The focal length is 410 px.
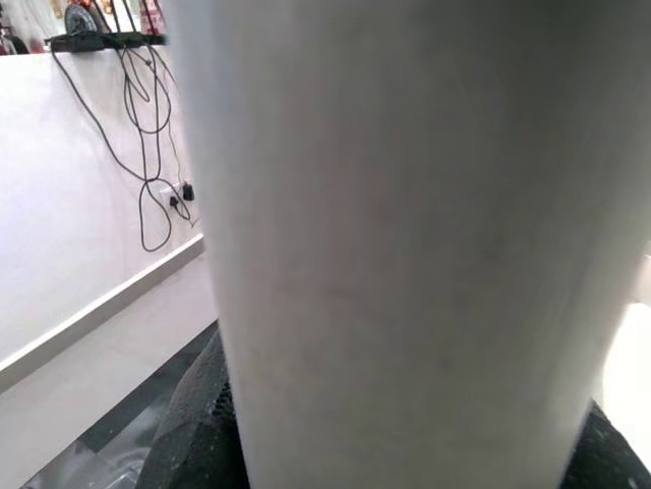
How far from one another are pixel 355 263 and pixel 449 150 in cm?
1.7

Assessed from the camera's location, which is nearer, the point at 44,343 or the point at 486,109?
the point at 486,109

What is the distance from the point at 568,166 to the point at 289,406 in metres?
0.048

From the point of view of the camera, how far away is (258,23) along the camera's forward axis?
4.5cm

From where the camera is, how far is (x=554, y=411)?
5.7 cm

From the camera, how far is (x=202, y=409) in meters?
0.063

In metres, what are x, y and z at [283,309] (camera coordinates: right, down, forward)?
(-0.006, 0.009, 0.056)

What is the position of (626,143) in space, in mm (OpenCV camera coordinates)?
(34, -11, 46)

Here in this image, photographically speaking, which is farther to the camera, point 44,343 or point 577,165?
point 44,343

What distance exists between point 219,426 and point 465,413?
0.036 meters

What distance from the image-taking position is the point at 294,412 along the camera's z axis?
61 mm

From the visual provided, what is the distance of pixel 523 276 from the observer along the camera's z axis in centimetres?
4.8

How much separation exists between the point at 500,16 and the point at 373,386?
0.045 meters

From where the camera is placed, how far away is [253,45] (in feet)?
0.153

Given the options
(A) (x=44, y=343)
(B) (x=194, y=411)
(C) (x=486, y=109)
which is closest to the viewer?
(C) (x=486, y=109)

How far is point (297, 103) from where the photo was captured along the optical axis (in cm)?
4.7

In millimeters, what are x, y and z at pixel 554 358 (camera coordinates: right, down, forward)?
(30, 15, 53)

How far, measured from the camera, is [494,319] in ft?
0.163

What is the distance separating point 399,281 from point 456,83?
0.023 metres

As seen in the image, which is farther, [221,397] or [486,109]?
[221,397]

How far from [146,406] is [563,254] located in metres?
0.204

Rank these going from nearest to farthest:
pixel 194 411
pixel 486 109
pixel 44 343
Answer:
1. pixel 486 109
2. pixel 194 411
3. pixel 44 343

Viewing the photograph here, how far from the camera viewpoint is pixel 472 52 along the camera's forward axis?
0.041 m
